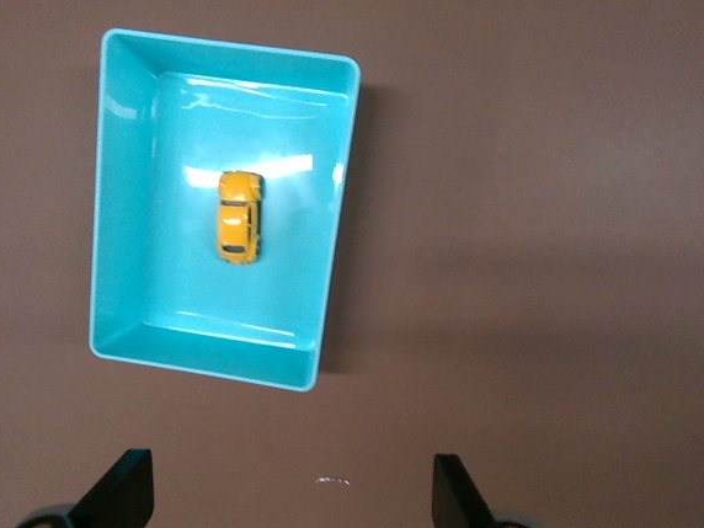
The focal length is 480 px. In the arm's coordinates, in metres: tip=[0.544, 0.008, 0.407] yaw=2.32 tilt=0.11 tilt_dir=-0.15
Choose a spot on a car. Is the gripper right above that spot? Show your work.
Car: at (239, 185)
Spot straight below the gripper: (345, 298)
Offset right in the picture ≈ -0.113 m
Offset up in the picture ≈ 0.132 m
Picture right, in the arm's axes = (cos(yaw), sin(yaw)) = (cos(2.32), sin(2.32)) = (-0.681, 0.732)
Picture up, in the arm's axes = (-sin(yaw), cos(yaw)) = (-0.732, -0.681)
Move = offset right × picture right + offset up × picture up = -0.113 × (-0.681, 0.732) + 0.132 × (-0.732, -0.681) = (-0.020, -0.173) m
New position = tip + move = (0.544, 0.008) + (-0.020, -0.173) = (0.524, -0.165) m
Length of the move = √((-0.020)² + (-0.173)²) = 0.174 m
Lined up (within 0.02 m)? 0.174 ≥ 0.02, so no
